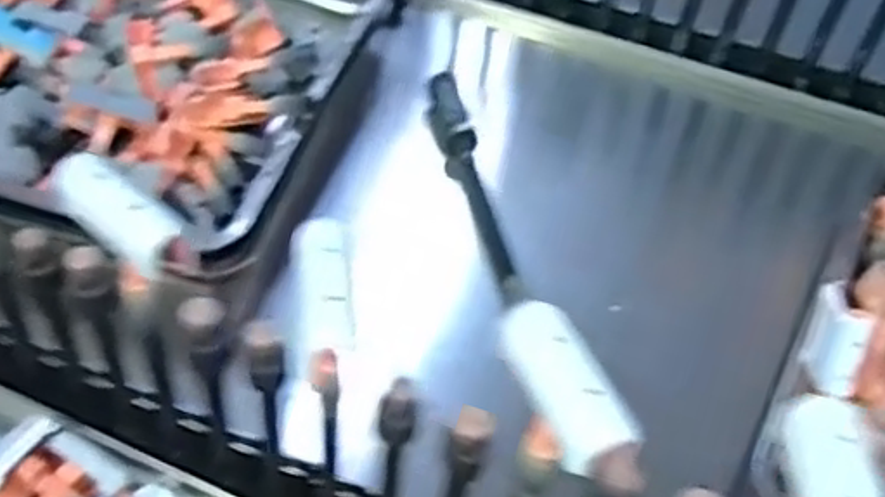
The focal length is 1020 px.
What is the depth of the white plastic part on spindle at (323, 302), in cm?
47.9
